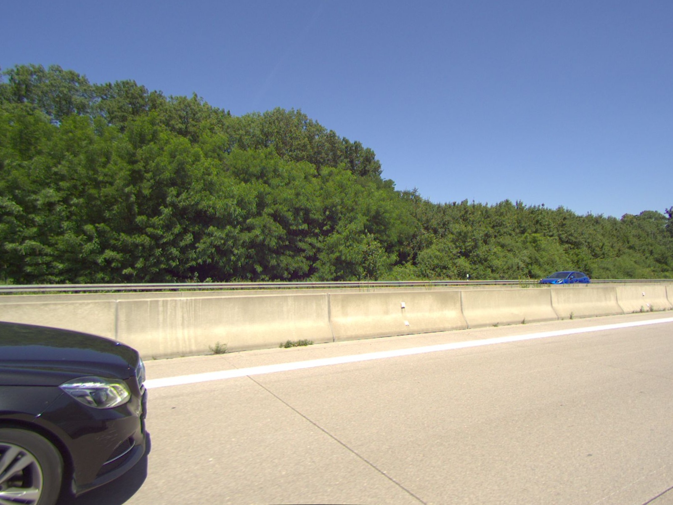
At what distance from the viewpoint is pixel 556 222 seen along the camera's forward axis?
209ft

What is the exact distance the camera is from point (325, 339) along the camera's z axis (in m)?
7.28

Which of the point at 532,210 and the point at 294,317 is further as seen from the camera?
the point at 532,210

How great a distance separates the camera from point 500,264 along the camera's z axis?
46149mm

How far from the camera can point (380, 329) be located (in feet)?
26.3

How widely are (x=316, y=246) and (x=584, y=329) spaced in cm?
3282

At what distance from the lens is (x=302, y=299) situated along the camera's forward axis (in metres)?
7.32

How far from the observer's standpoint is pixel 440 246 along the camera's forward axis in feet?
150

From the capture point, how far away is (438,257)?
1651 inches

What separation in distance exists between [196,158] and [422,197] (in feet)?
162

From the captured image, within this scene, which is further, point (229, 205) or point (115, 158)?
point (229, 205)

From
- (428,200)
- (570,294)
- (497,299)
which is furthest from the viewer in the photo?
(428,200)

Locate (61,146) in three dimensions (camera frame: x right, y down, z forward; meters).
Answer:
(-16.26, -6.04, 23.86)

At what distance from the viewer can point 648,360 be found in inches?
255

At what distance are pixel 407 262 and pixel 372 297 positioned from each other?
3591 cm

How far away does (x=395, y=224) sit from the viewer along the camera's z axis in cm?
4233

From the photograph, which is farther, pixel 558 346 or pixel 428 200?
pixel 428 200

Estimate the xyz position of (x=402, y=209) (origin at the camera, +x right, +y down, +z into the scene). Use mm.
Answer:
(7729, -4791, 48933)

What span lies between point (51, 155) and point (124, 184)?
4.93m

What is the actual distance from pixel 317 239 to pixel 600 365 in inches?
1256

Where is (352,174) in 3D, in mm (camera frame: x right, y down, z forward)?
(1467, -7098, 39247)

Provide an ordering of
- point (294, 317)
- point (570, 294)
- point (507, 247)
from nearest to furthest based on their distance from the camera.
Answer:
1. point (294, 317)
2. point (570, 294)
3. point (507, 247)

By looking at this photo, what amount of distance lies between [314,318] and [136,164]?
2137cm
